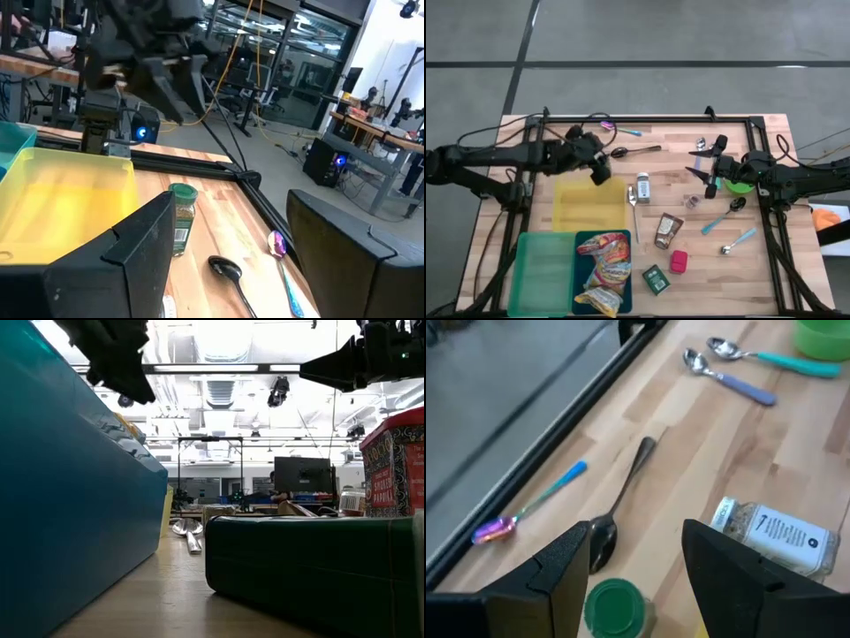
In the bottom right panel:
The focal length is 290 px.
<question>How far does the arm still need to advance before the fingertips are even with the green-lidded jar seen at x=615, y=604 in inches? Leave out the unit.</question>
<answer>2.7</answer>
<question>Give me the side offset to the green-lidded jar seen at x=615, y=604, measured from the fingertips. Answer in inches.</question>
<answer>left 0.3</answer>
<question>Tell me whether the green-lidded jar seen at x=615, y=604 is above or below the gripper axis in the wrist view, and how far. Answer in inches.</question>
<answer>down 3.9</answer>
